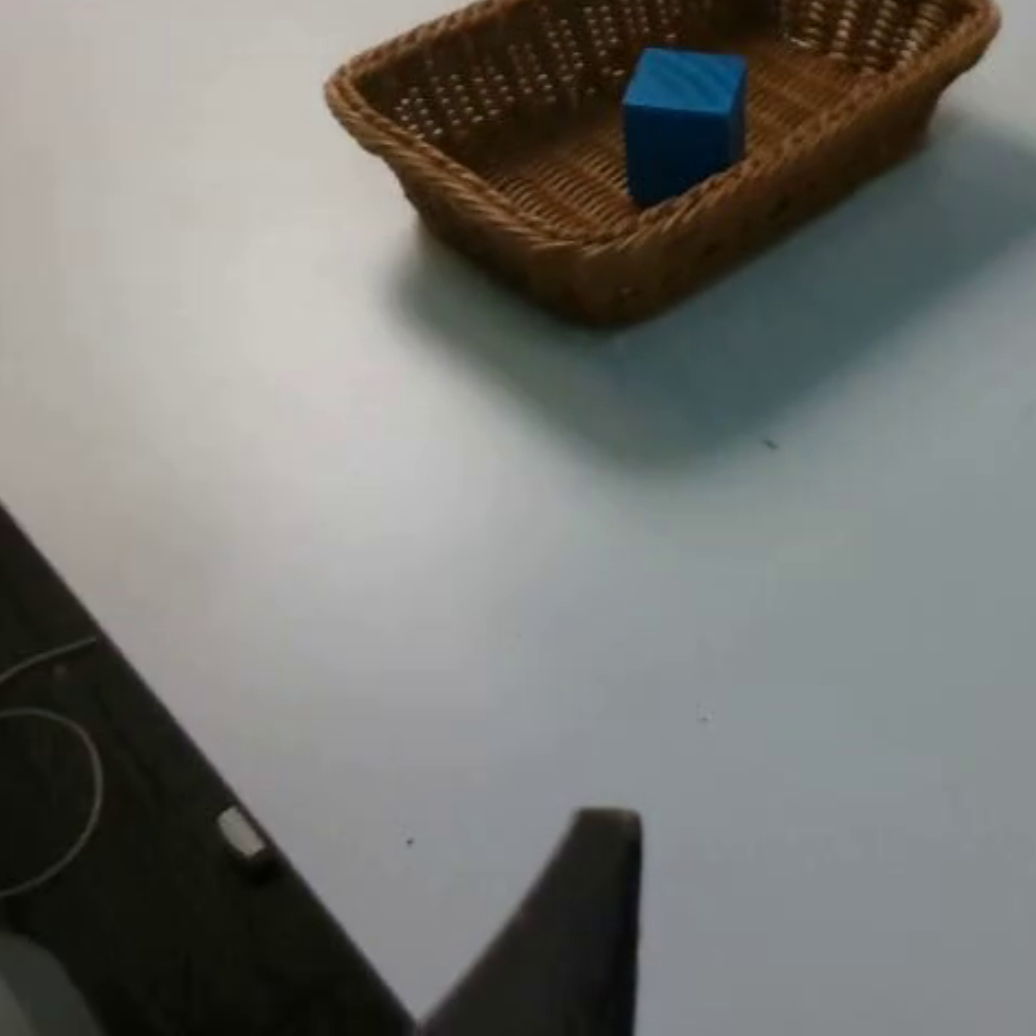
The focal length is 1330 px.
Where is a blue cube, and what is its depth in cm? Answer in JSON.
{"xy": [684, 104], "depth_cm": 60.5}
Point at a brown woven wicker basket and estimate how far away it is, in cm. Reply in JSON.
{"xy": [489, 106], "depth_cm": 67.4}
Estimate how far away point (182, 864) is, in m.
1.29
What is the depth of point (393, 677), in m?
0.47
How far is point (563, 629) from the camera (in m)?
0.49
